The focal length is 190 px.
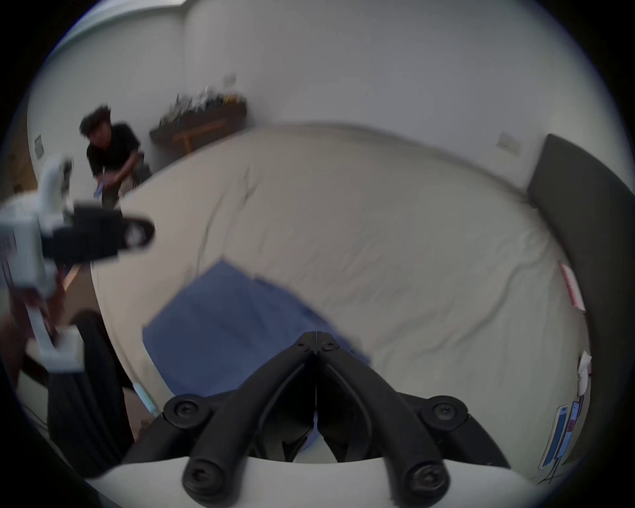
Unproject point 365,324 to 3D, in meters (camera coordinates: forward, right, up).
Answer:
(0.227, 0.063, -0.091)

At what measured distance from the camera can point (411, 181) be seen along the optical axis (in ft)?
1.66

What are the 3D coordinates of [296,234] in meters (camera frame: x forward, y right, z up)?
(0.339, -0.038, 0.035)

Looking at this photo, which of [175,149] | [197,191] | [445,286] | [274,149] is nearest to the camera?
[445,286]

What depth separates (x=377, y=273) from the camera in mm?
282

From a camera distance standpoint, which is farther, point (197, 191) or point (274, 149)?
point (274, 149)

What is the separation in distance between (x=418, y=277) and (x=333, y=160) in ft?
1.64

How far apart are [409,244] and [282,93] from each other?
1480 mm

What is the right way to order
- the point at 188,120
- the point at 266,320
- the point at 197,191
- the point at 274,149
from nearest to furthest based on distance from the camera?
the point at 266,320
the point at 197,191
the point at 274,149
the point at 188,120

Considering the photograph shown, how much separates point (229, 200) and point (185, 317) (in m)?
0.31

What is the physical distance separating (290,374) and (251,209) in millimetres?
386

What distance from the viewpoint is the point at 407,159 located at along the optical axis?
0.66 m

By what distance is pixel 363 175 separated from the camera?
1.692ft

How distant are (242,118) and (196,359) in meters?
1.89

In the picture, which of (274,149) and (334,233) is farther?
(274,149)

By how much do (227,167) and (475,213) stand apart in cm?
83.1

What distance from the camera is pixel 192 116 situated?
2.951 ft

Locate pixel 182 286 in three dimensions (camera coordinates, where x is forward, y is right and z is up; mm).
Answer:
(261, -229, -54)

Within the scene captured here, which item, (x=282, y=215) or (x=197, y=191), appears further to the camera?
(x=197, y=191)

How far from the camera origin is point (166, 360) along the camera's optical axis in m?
0.17

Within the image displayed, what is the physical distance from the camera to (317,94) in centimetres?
99.0

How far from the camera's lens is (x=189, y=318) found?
21.1cm

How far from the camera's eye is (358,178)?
1.640ft
